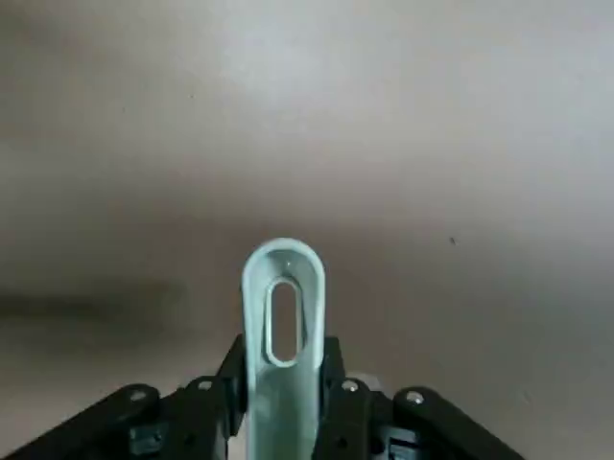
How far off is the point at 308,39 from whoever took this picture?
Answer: 0.279 meters or so.
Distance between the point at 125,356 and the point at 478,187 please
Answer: Best guess: 0.325 meters.
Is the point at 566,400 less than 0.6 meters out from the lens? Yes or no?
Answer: Yes
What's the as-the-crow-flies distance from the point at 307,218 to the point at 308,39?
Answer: Looks like 0.135 meters.
